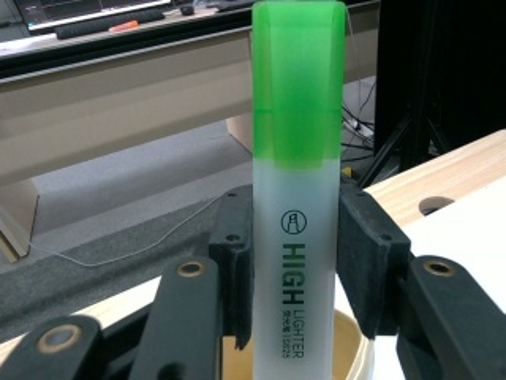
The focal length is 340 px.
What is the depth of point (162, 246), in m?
1.475
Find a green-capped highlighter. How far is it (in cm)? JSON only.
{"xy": [299, 27], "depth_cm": 7.7}
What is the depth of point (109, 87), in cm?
133.1
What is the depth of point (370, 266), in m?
0.075
